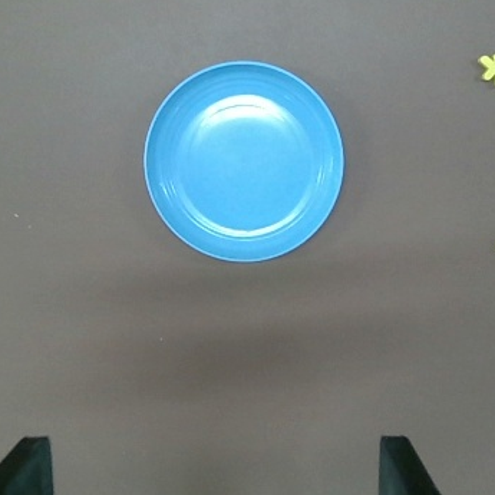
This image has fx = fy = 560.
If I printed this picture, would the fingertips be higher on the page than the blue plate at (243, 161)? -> No.
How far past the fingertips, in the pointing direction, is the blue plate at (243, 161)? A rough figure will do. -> About 41 centimetres along the axis.
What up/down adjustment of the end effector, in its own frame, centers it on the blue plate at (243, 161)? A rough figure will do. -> You'd move 11 centimetres up.
